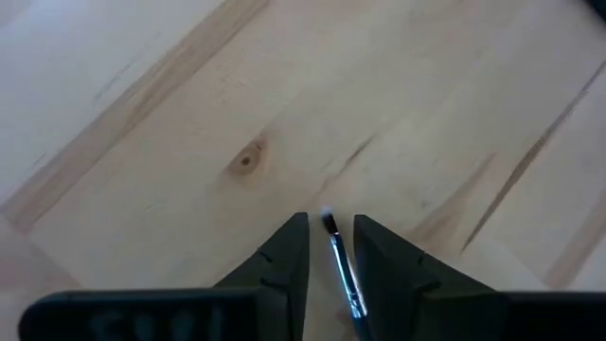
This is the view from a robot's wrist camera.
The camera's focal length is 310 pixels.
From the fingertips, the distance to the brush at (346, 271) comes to 17 mm.
